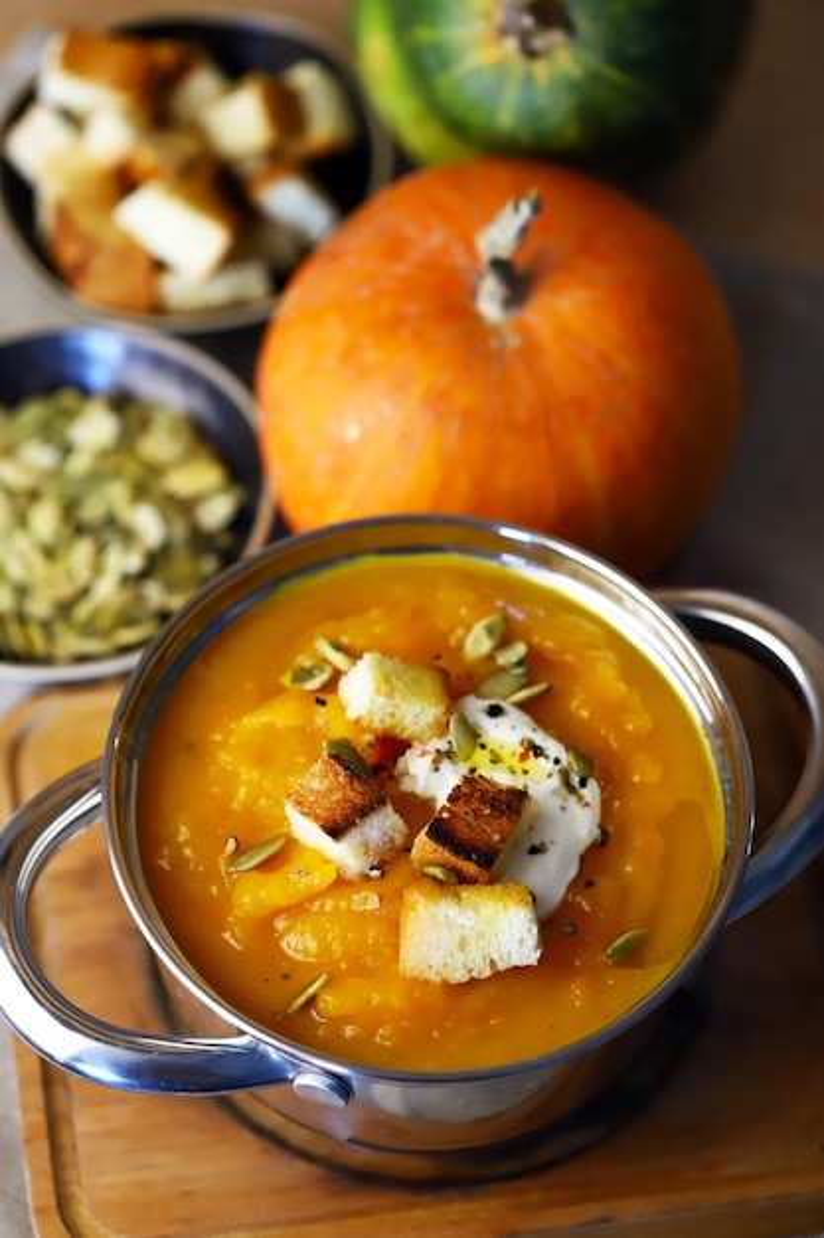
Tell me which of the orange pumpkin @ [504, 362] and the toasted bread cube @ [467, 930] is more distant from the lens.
My answer is the orange pumpkin.
